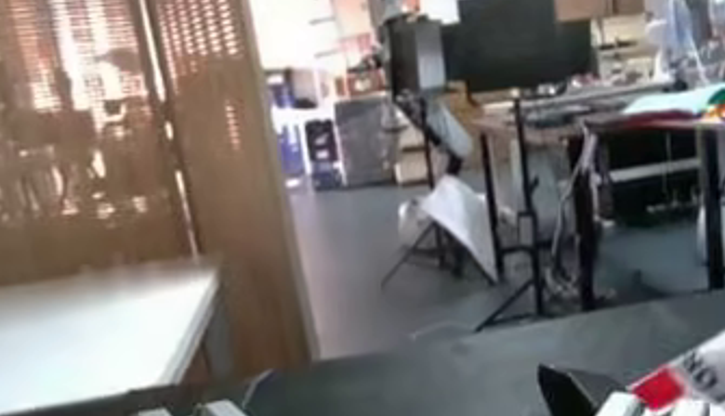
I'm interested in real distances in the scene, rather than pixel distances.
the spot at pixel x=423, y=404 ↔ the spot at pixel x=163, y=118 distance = 0.98 m.
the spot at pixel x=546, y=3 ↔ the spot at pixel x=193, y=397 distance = 1.96 m.
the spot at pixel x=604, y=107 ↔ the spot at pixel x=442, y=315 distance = 1.09 m.
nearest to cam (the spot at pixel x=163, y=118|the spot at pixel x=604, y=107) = The spot at pixel x=163, y=118.
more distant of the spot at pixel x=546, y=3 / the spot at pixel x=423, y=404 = The spot at pixel x=546, y=3.
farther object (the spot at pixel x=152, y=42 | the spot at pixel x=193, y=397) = The spot at pixel x=152, y=42.
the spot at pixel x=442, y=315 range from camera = 3.05 m.
